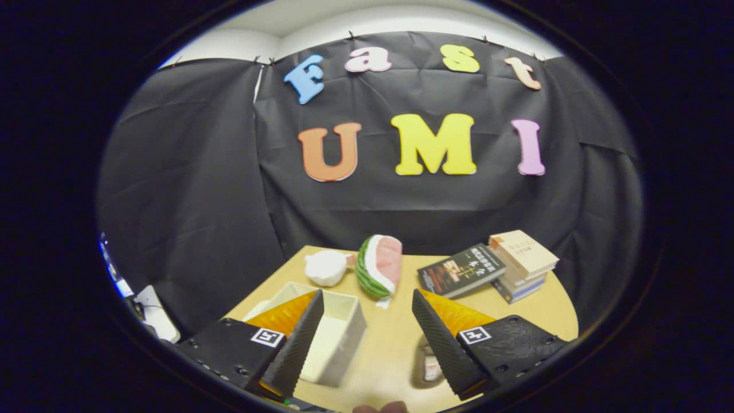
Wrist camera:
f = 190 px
Prompt: Please report the distance between the lens and the surface at (230, 241).
1) 1.625 m
2) 0.343 m
3) 0.158 m
4) 0.747 m
Response: 4

Prompt: Find the real distance, not the image one, between the surface at (417, 265) and the surface at (360, 174).
1) 0.520 m
2) 2.409 m
3) 5.185 m
4) 1.119 m
Response: 1

Prompt: In this picture, how far from the camera is the surface at (360, 174)?
1) 0.837 m
2) 1.314 m
Response: 1

